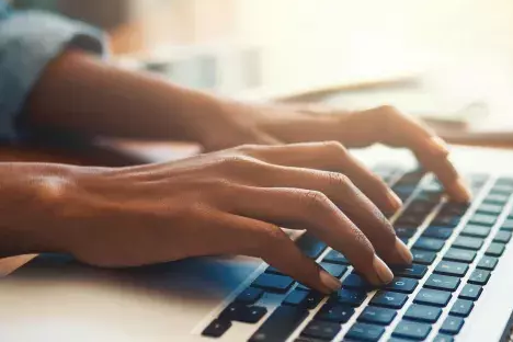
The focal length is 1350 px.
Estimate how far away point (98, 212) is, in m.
0.571
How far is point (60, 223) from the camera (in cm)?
57.1
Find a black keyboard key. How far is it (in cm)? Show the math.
Location: (335, 312)
Edge pixels: (316, 315), (354, 311)
Apparent span = sqrt((354 - 316)^2 + (315 - 311)^2) = 38 px
Physical span: about 1.5 cm
Depth = focal length * physical span / apparent span = 1350 * 1.5 / 38 = 53.3 cm
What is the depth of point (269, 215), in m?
0.564
